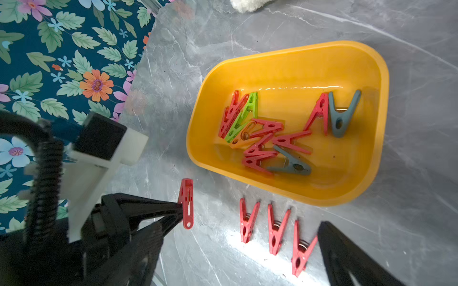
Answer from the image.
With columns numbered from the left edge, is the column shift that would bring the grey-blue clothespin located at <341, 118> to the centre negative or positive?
negative
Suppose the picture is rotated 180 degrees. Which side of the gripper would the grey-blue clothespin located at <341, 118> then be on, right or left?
left
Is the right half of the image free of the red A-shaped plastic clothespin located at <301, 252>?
no
